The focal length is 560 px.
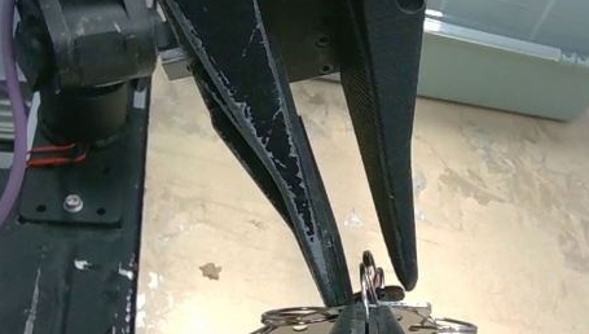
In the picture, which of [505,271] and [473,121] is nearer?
[505,271]

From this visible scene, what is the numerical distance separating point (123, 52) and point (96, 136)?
4.07 inches

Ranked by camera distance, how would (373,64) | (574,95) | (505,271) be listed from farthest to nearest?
(574,95) > (505,271) > (373,64)

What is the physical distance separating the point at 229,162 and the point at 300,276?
0.417ft

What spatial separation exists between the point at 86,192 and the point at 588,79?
1.736ft

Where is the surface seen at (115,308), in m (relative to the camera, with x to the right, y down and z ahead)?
(-0.124, 0.101, 0.413)

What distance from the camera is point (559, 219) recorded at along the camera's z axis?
1.889 ft

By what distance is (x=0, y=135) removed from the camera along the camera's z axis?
1.573 ft

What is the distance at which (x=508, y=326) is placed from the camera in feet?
1.551

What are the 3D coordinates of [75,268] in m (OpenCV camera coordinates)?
(-0.155, 0.074, 0.425)

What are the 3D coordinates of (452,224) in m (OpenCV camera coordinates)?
(0.156, 0.056, 0.536)

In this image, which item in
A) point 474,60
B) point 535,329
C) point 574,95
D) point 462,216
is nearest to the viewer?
point 535,329

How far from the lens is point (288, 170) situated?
5.36 inches

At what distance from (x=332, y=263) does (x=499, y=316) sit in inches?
15.40

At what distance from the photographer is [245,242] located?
1.549ft

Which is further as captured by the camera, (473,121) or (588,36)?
(473,121)

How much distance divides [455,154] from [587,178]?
179mm

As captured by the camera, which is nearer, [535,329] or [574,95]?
[535,329]

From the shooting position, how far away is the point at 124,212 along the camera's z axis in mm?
462

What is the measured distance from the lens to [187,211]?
47.9 cm

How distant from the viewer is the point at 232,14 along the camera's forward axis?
12.3 cm

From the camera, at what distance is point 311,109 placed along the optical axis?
1.949ft

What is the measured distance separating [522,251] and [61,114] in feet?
1.401
